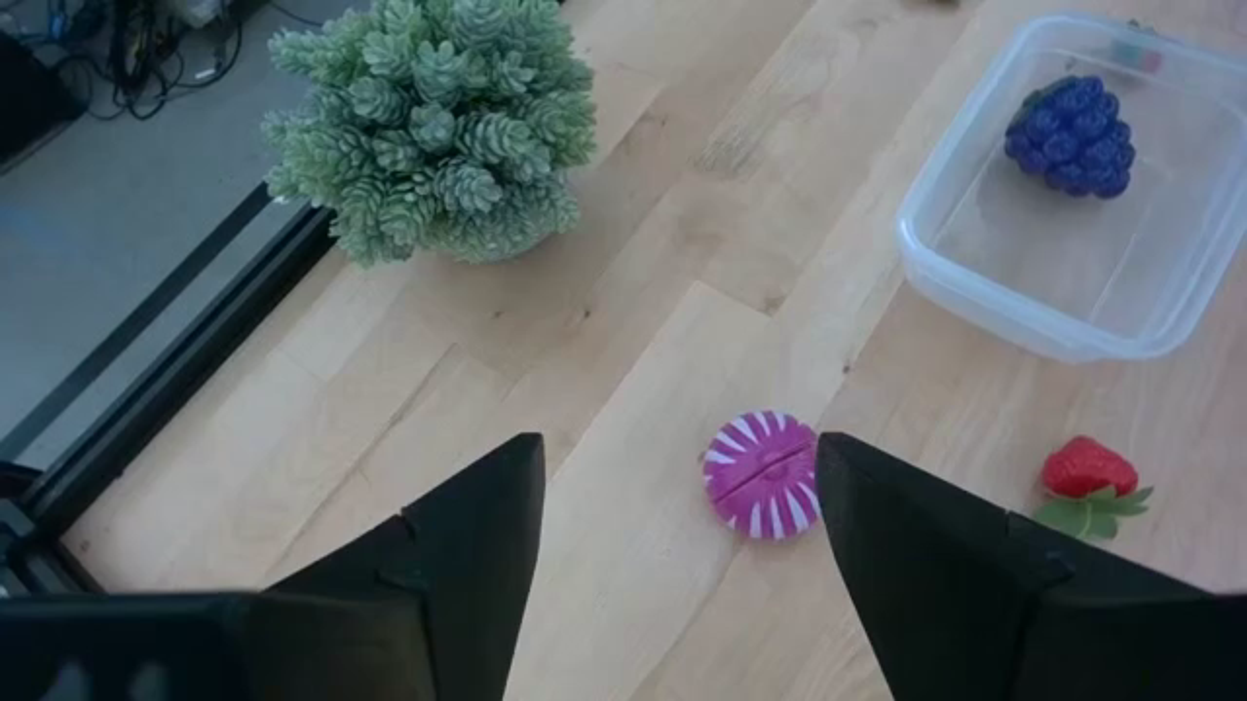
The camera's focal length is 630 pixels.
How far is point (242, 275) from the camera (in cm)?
36.7
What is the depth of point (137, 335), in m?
1.565
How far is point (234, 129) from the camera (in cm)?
180.8
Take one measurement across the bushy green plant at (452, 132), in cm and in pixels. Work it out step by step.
Actual size: about 15.0 cm
Endpoints: (265, 132), (591, 132)
Size in the image = 591 - 265 = 326 px
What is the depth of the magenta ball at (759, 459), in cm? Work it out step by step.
Actual size: about 5.3 cm
Endpoints: (757, 411), (764, 538)
Size in the image = sqrt((764 - 757)^2 + (538 - 411)^2) = 127 px
Distance from the camera = focal length * actual size / size in the image = 630 * 5.3 / 127 = 26.3 cm
